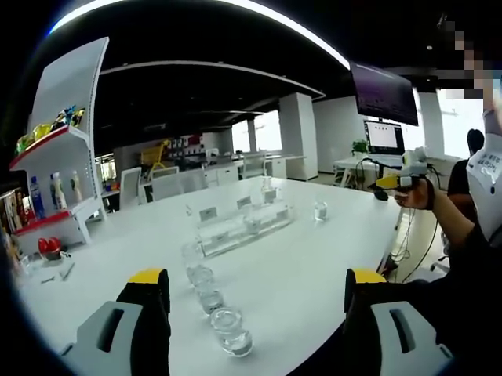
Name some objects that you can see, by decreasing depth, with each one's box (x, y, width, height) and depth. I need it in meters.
white office chair: [241, 154, 25, 25]; 3.059 m
green potted plant: [351, 139, 17, 19]; 2.475 m
white office chair: [148, 166, 32, 14]; 2.035 m
white office chair: [177, 169, 31, 24]; 1.254 m
white office chair: [119, 167, 22, 43]; 1.219 m
white office chair: [151, 173, 32, 28]; 1.139 m
computer monitor: [364, 121, 41, 35]; 0.800 m
small clear glass jar: [197, 286, 27, 29]; 0.221 m

